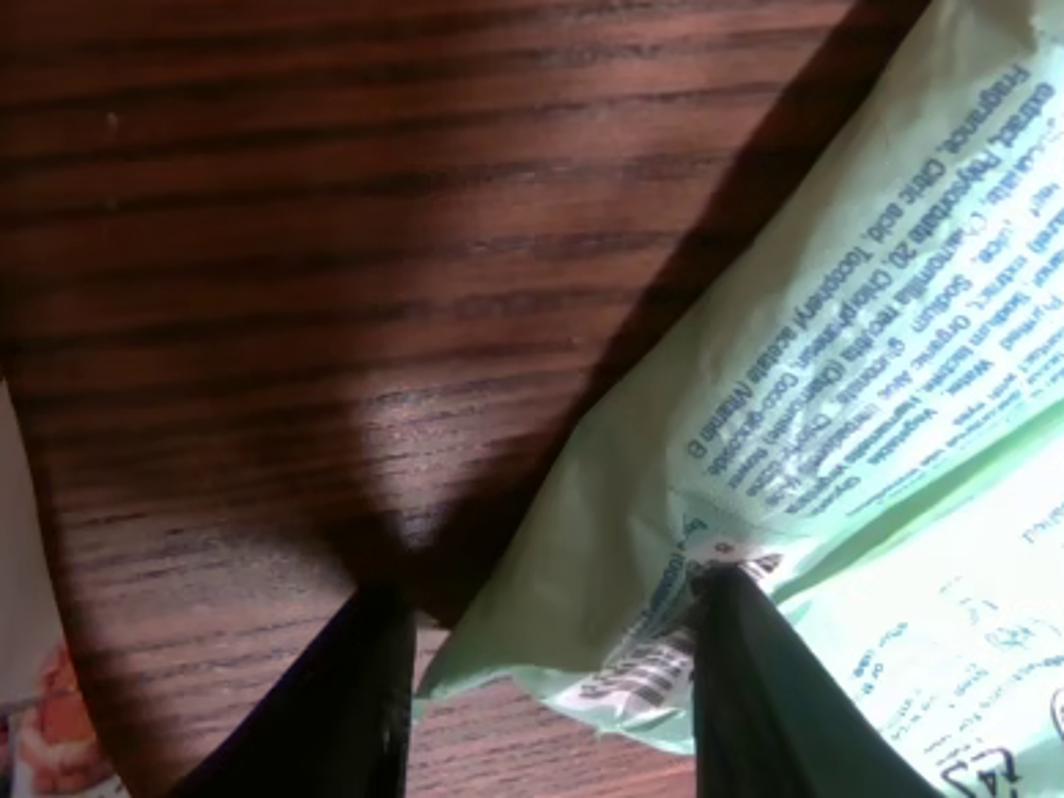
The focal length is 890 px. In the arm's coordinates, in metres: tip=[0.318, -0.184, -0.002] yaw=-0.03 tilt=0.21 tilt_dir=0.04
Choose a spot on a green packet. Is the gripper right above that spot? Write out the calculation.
Green packet: pixel (1018, 412)
Going straight down, the gripper lands at: (527, 621)
Error right in the image ≈ 0.048 m
Error up in the image ≈ 0.024 m
Image right, in the arm's axes = (cos(yaw), sin(yaw)) = (cos(-0.03), sin(-0.03)) = (1.000, -0.030)
Image up, in the arm's axes = (-sin(yaw), cos(yaw)) = (0.030, 1.000)
Move = error right × image right + error up × image up = 0.048 × (1.000, -0.030) + 0.024 × (0.030, 1.000) = (0.049, 0.023) m
New position = tip + move = (0.318, -0.184) + (0.049, 0.023) = (0.367, -0.161) m
Distance to move = √(0.049² + 0.023²) = 0.054 m
Lined up (within 0.02 m)? 0.054 ≥ 0.02, so no
